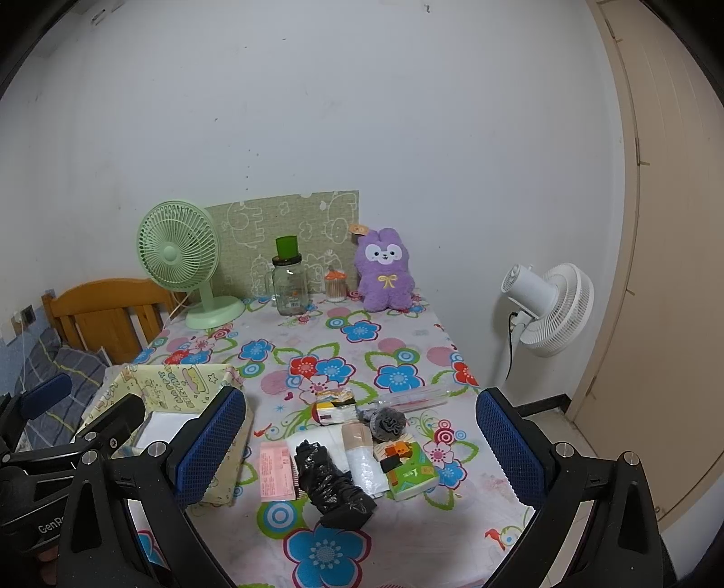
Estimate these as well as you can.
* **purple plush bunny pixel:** [385, 271]
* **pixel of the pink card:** [273, 471]
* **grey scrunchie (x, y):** [388, 423]
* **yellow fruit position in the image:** yellow fruit not visible
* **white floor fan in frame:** yep
